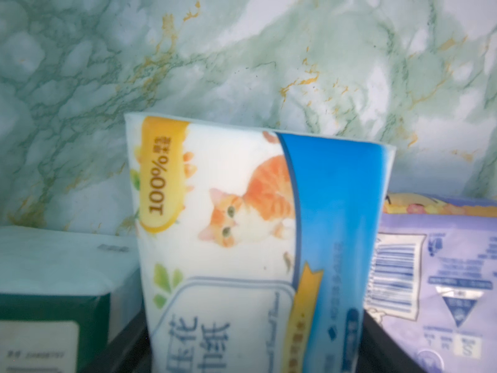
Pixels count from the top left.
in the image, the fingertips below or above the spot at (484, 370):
above
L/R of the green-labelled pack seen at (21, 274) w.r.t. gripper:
left
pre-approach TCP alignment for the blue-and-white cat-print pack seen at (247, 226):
0.0 cm to the left and 4.6 cm up
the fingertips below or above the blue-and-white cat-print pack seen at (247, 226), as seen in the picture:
below
